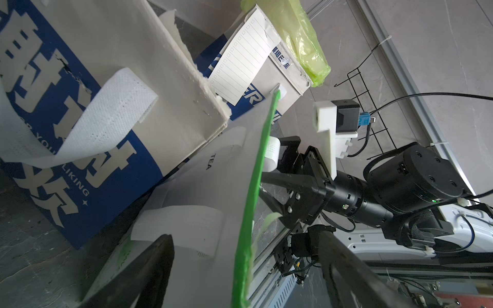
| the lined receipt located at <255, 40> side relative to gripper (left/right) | Right |
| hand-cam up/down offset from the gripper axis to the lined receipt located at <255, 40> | 0.107 m up |
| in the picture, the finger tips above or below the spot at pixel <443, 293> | Above |
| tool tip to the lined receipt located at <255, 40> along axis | 0.268 m |
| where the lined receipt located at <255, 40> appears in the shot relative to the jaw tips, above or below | Above |
